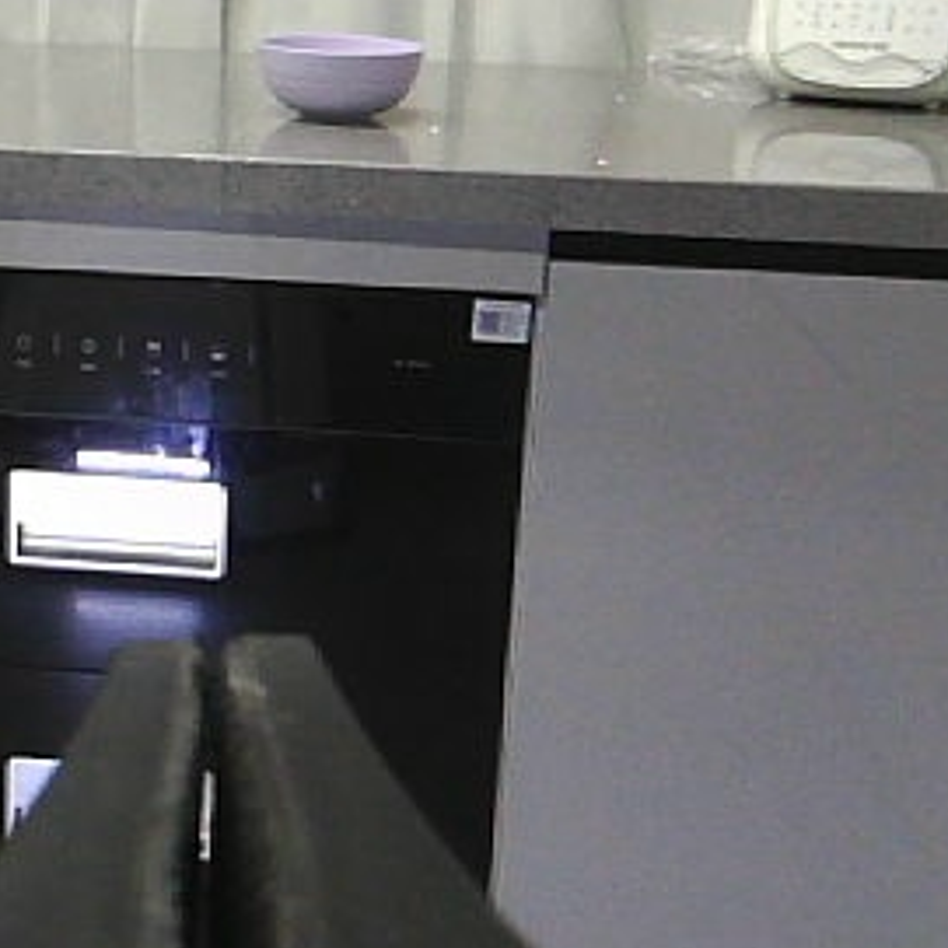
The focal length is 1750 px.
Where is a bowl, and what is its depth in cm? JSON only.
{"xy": [334, 75], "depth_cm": 131.2}
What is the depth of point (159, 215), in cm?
121.2
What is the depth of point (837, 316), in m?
1.190
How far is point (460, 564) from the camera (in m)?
1.274
